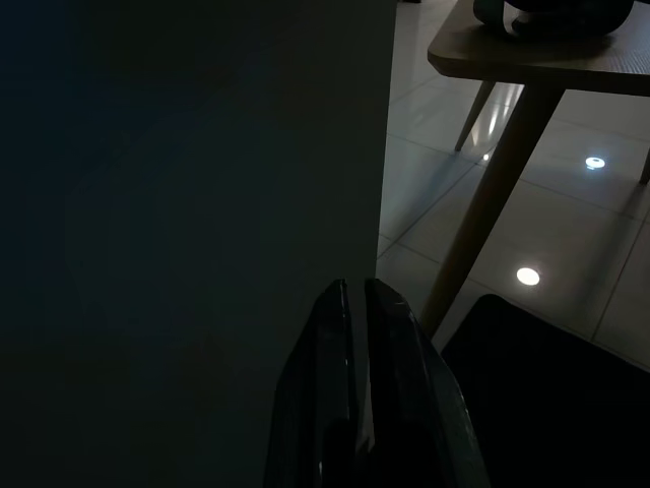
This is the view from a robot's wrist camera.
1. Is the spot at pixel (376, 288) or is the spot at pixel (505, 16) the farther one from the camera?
The spot at pixel (505, 16).
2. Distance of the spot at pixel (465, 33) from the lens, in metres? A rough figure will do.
0.51 m.
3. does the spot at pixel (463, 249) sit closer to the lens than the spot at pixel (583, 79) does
No.
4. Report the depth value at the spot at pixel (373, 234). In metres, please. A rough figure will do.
0.44 m.
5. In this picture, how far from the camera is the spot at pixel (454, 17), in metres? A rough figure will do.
0.55 m.
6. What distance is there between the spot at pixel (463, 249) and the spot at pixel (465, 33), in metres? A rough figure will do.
0.33 m.
